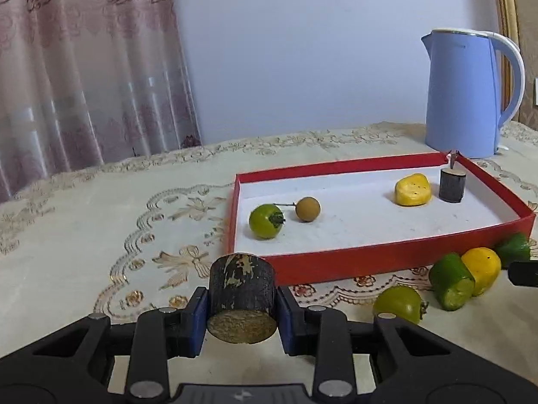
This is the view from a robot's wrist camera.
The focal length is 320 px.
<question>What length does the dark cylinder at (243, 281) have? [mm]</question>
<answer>Approximately 39 millimeters.</answer>
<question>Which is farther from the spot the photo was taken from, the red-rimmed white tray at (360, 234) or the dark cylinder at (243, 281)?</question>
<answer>It's the red-rimmed white tray.</answer>
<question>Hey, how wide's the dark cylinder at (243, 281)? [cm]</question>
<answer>Probably around 2.7 centimeters.</answer>
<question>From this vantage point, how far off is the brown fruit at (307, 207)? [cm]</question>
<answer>Around 33.2 centimeters.</answer>
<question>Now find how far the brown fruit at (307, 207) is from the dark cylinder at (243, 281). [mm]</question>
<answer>approx 215 millimeters</answer>
